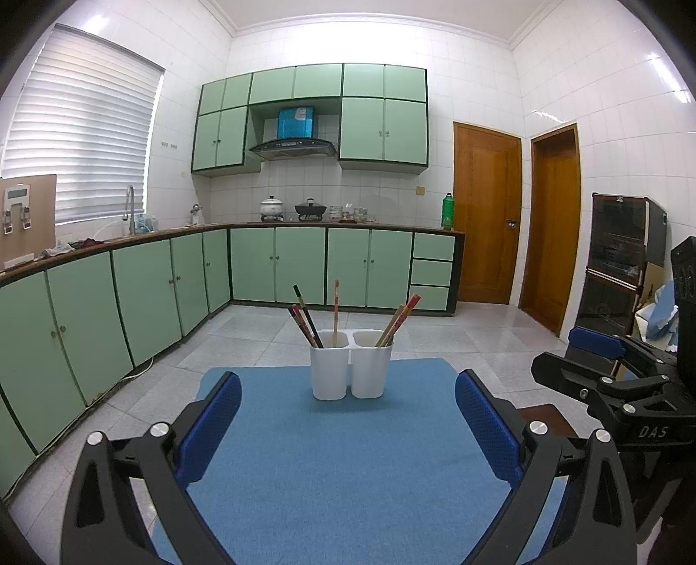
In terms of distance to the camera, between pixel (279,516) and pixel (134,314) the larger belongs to pixel (134,314).
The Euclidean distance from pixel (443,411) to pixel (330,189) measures 250.3 centimeters.
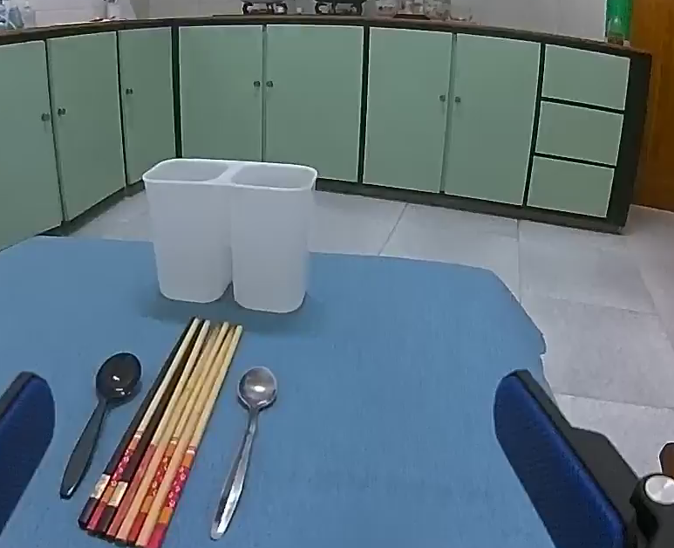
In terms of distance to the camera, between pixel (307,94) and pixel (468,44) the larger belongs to pixel (307,94).
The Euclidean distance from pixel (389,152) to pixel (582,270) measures 94.7 centimeters.
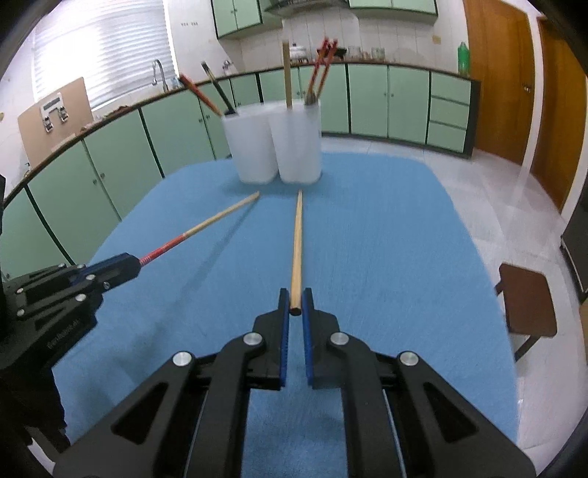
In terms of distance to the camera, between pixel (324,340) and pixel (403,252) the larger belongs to pixel (403,252).
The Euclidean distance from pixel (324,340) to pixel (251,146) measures 30.7 centimeters.
